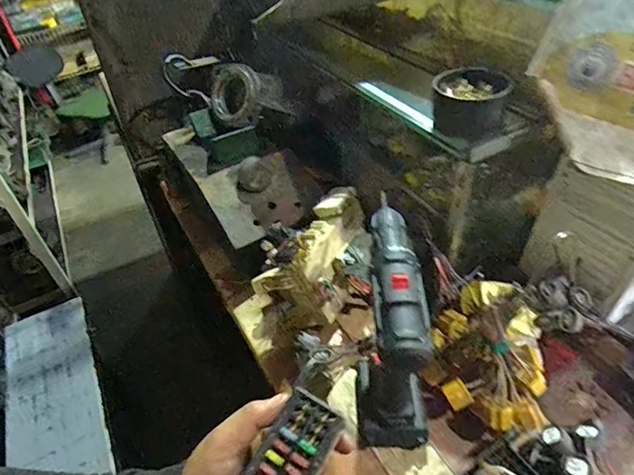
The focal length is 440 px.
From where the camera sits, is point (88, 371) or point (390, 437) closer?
point (390, 437)

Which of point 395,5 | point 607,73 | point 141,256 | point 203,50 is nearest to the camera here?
point 607,73

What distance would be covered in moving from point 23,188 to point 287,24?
5.158 feet

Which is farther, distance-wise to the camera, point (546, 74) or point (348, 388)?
point (348, 388)

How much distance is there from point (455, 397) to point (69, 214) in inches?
97.85

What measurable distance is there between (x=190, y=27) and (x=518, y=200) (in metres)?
0.759

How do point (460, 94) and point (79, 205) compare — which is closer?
point (460, 94)

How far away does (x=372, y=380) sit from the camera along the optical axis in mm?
534

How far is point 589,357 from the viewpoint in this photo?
60.6cm

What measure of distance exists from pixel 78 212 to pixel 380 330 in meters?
2.464

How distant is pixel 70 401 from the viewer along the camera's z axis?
0.970 m

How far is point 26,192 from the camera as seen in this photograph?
1.810 metres

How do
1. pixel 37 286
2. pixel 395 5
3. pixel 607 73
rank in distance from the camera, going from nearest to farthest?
pixel 607 73
pixel 395 5
pixel 37 286

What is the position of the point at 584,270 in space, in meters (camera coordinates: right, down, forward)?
(0.343, 0.043, 0.594)

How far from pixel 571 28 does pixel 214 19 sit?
2.481 feet

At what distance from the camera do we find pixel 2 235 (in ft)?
5.041

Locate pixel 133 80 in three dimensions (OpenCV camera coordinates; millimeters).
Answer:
(-400, -342, 934)

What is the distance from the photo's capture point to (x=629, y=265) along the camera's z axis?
54.6 centimetres

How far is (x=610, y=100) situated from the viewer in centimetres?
47.7

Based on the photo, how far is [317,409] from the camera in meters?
0.293

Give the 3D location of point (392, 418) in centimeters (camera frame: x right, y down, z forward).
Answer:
(8.3, 20.1, 49.5)

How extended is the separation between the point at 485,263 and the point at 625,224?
179 millimetres

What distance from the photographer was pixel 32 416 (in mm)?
952
